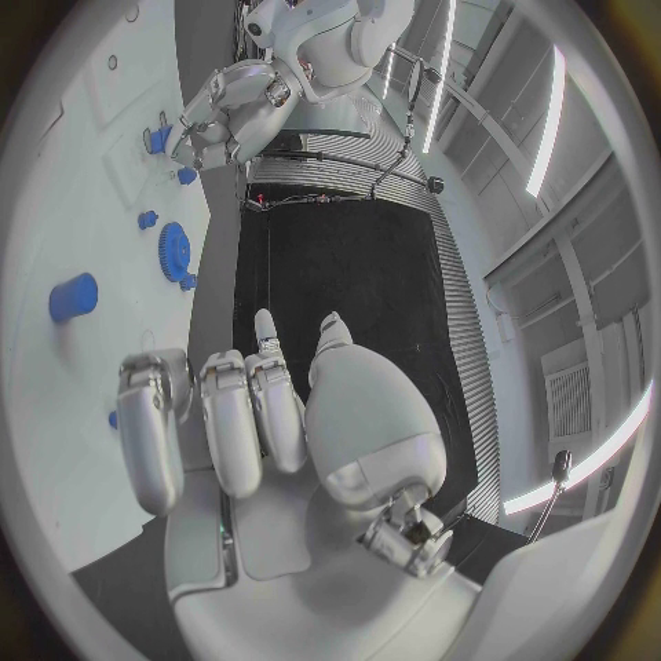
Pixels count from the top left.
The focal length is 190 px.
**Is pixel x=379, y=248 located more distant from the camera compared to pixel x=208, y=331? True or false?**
True.

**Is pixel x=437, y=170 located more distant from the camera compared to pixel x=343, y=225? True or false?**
True.

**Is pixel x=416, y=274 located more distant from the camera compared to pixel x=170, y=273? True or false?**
True.

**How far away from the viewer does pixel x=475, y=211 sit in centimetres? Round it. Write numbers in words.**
One hundred eighty-five centimetres.

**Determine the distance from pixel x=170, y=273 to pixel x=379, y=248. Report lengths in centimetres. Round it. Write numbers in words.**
One hundred fourteen centimetres.

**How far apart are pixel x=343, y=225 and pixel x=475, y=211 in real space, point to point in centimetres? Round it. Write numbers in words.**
Two hundred twenty-seven centimetres.

